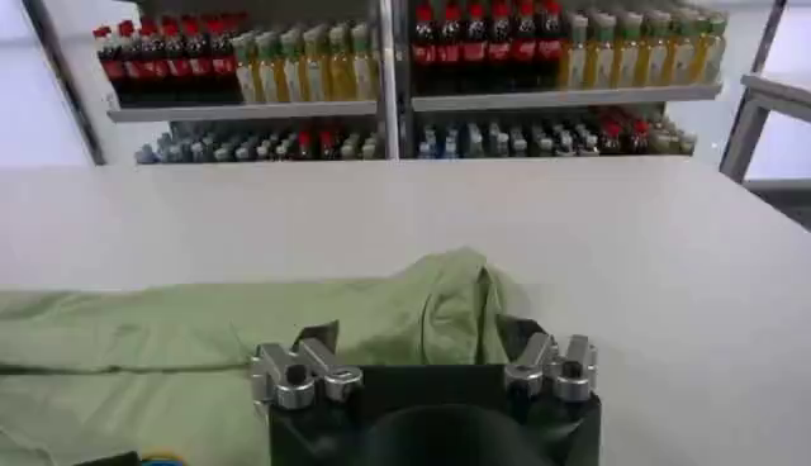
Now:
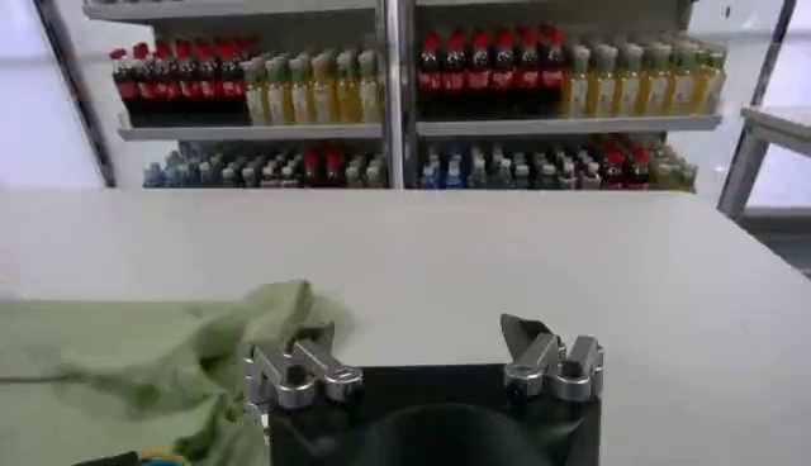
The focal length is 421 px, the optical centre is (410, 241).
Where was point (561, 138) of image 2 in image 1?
[558, 112]
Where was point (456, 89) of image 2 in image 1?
[452, 62]
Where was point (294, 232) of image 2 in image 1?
[290, 205]
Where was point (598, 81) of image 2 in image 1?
[596, 51]
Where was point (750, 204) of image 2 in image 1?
[749, 176]
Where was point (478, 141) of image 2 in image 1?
[474, 116]
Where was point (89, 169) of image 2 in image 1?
[78, 152]
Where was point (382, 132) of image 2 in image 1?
[376, 108]
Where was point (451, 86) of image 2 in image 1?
[447, 59]
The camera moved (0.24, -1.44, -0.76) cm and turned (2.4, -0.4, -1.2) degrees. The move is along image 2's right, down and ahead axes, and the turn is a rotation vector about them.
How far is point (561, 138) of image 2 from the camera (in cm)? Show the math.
Match in image 1: (558, 112)
Lens distortion: small
With the camera's turn undone = (558, 112) rotated by (-2.4, 0.4, 1.2) degrees = (562, 134)
Disparity in y = 134 - 138 = -4 px, too small to triangulate
Depth by eye ~ 150.4 cm
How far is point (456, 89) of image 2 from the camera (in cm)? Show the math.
Match in image 1: (452, 62)
Lens distortion: small
With the camera's turn undone = (452, 62) rotated by (-2.4, 0.4, 1.2) degrees = (458, 83)
Disparity in y = 83 - 89 = -6 px, too small to triangulate
Depth by eye ~ 126.2 cm
